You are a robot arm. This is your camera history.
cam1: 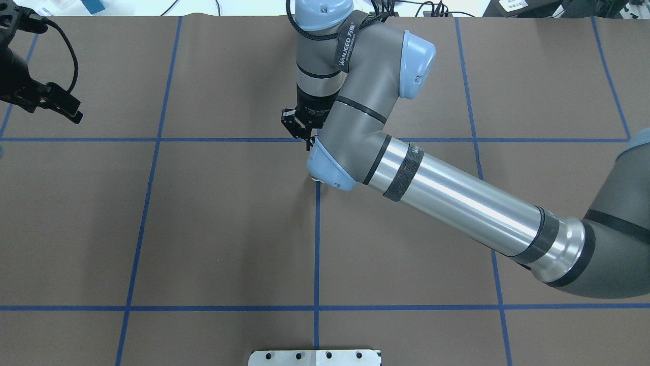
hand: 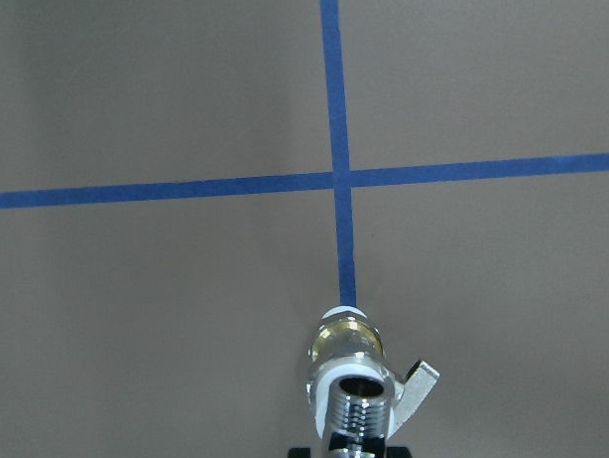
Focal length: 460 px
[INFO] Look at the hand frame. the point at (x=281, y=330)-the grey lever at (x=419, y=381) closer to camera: the grey lever at (x=419, y=381)
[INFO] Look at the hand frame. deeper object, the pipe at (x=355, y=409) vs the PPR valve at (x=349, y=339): the PPR valve
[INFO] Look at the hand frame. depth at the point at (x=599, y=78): 24.9 centimeters
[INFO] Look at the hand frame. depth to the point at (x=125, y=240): 28.0 centimeters
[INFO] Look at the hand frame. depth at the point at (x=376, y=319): 28.1 centimeters
